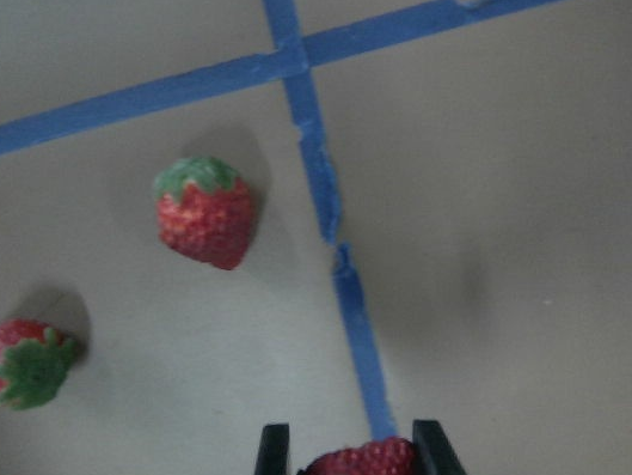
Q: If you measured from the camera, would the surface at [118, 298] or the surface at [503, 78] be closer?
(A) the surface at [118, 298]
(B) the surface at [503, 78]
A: (B) the surface at [503, 78]
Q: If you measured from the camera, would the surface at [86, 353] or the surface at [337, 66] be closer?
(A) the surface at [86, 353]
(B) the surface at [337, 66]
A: (B) the surface at [337, 66]
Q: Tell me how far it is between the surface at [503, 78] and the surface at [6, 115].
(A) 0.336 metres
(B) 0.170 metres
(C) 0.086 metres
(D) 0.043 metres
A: (B) 0.170 metres
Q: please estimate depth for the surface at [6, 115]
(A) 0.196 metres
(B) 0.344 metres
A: (A) 0.196 metres
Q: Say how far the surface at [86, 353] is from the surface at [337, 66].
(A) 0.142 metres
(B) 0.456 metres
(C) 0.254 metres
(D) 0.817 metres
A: (A) 0.142 metres
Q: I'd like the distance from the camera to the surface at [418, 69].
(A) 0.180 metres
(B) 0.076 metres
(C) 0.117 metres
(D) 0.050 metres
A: (A) 0.180 metres
